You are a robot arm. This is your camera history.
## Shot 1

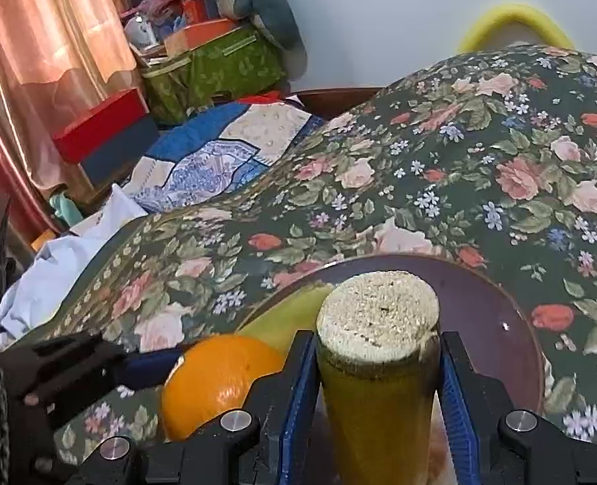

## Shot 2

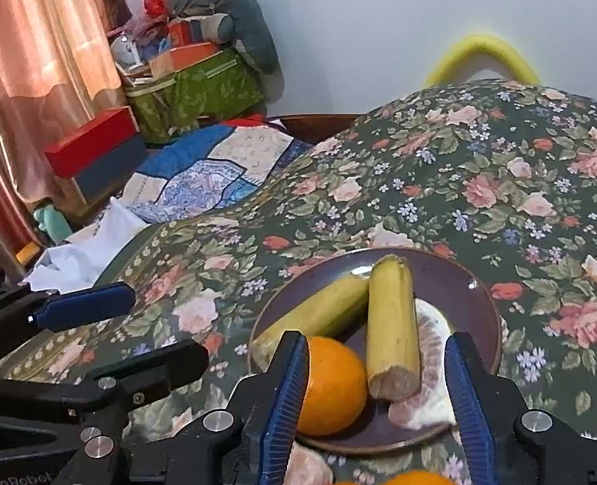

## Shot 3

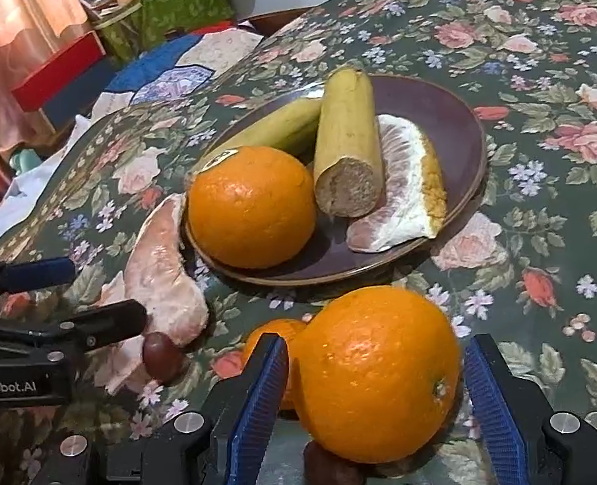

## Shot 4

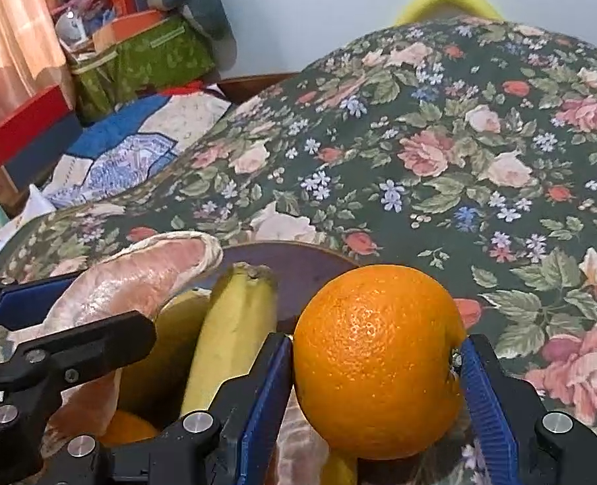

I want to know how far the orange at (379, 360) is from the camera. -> About 10.2 cm
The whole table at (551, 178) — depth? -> About 25.9 cm
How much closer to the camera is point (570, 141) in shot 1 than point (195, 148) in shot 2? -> 77.2 cm
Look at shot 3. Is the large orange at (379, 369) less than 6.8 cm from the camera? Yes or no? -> No
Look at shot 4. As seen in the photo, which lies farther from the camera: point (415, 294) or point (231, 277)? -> Point (231, 277)
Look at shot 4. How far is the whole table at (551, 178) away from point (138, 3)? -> About 164.4 cm
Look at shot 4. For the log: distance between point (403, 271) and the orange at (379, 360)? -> About 3.1 cm
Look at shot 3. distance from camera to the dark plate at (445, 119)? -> About 24.2 cm
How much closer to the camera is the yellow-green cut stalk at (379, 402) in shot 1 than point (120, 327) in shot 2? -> 27.7 cm
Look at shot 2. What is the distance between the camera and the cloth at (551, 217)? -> About 38.0 cm
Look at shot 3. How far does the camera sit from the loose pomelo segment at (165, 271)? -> About 21.2 cm
